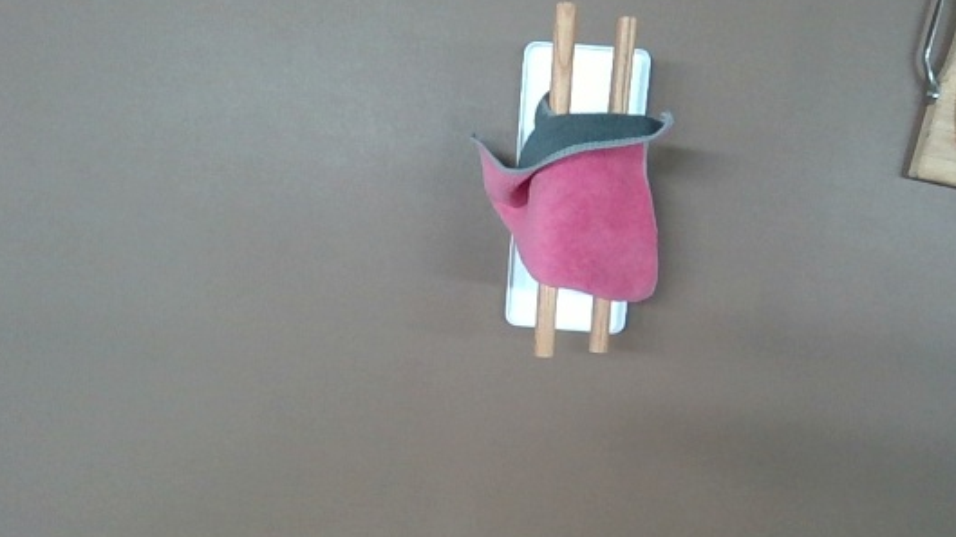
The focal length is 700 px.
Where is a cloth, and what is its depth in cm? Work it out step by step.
Location: (575, 207)
Edge pixels: (559, 285), (575, 114)
Size in the image = sqrt((575 - 559)**2 + (285 - 114)**2) = 172 px
Actual size ~ 11.6 cm
Distance from the camera = focal length * actual size / size in the image = 700 * 11.6 / 172 = 47.2 cm
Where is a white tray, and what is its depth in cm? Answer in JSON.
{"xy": [591, 60], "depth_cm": 57.6}
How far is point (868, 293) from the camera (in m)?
0.613
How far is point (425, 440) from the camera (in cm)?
65.0
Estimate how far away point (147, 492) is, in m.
0.668
